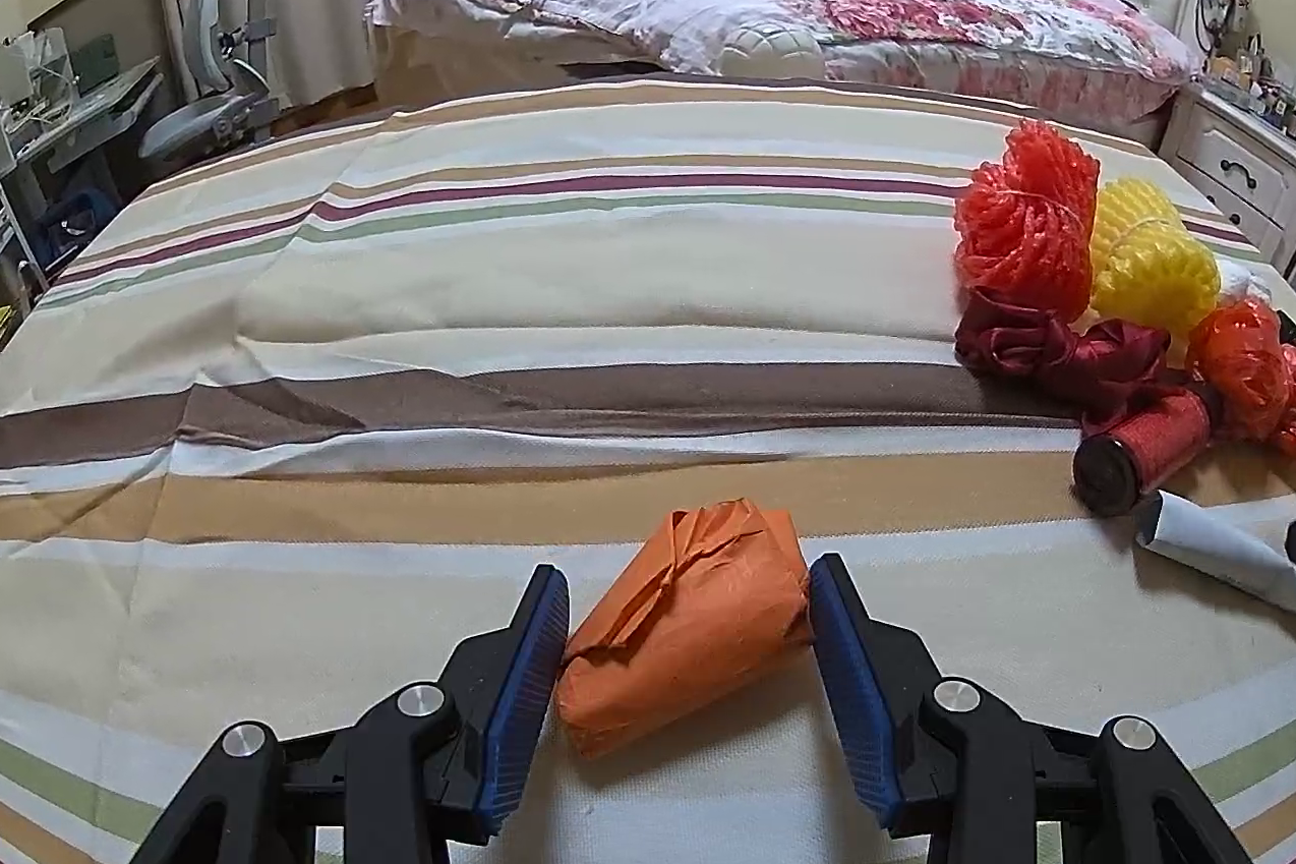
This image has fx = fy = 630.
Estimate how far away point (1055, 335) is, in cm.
16.4
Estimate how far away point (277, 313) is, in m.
0.193
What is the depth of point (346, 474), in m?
0.150
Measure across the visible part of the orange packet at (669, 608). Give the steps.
Real span ≈ 3.2 cm
Endpoints: (639, 550), (718, 702)
Span in pixels = √((718 - 639)² + (702 - 550)²) = 171 px
